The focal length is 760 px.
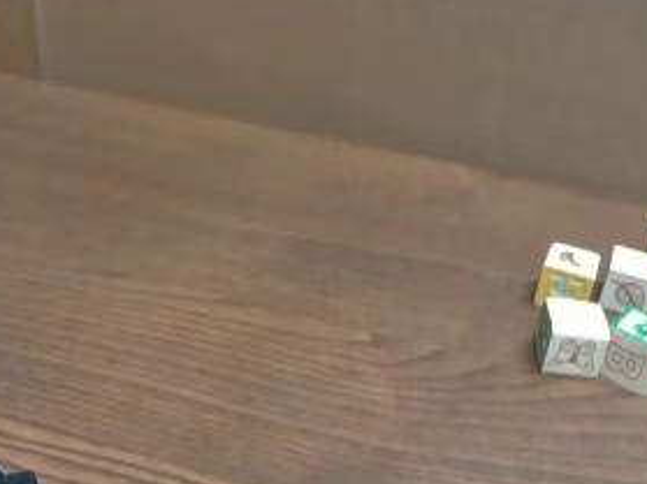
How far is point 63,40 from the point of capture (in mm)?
722

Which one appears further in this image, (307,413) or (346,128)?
(346,128)

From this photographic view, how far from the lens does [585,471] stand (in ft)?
1.091

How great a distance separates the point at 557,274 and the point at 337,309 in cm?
13.0

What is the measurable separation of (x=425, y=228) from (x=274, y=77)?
227mm

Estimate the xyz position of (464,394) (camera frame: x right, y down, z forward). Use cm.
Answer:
(7.1, 7.7, 37.3)

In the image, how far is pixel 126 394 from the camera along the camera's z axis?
0.356 m

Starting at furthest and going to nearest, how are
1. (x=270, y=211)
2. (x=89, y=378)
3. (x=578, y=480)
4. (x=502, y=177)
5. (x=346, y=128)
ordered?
(x=346, y=128) > (x=502, y=177) > (x=270, y=211) > (x=89, y=378) > (x=578, y=480)

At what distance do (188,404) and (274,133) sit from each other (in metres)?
0.334

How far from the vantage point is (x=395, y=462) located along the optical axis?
33.1 centimetres

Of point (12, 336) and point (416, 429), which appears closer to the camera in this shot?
point (416, 429)

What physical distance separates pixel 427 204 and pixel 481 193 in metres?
0.052

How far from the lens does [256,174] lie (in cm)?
57.1

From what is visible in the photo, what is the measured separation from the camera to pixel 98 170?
1.824ft

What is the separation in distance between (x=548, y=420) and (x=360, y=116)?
1.185ft

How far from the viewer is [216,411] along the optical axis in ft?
1.151

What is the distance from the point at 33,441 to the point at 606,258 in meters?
0.371

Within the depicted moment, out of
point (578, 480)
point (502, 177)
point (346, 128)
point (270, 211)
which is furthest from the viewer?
point (346, 128)

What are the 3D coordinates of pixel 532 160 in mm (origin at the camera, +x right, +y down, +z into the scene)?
(175, -68, 619)

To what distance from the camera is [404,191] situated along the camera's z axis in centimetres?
57.0

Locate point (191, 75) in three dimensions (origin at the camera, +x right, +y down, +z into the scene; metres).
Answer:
(-0.118, -0.151, 0.691)

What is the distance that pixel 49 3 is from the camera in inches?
27.93

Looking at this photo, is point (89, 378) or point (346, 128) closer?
point (89, 378)
